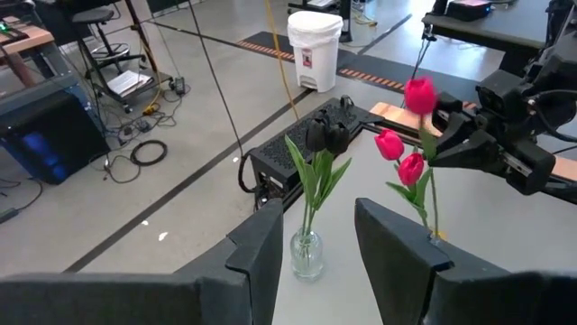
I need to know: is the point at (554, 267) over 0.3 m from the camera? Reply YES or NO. YES
